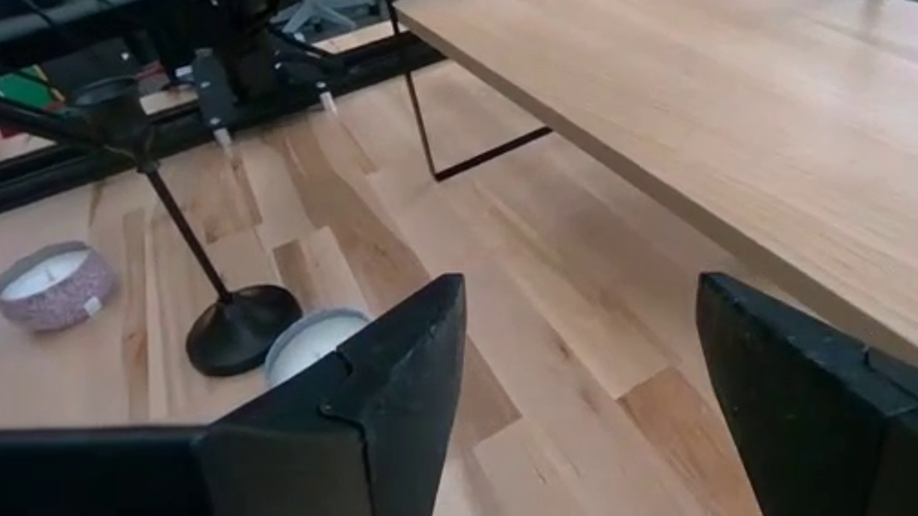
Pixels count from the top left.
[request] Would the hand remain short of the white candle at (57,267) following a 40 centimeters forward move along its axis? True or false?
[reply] false
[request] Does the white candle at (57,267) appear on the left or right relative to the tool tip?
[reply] left
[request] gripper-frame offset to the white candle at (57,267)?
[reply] left: 33.6 centimeters, down: 13.0 centimeters and forward: 25.7 centimeters
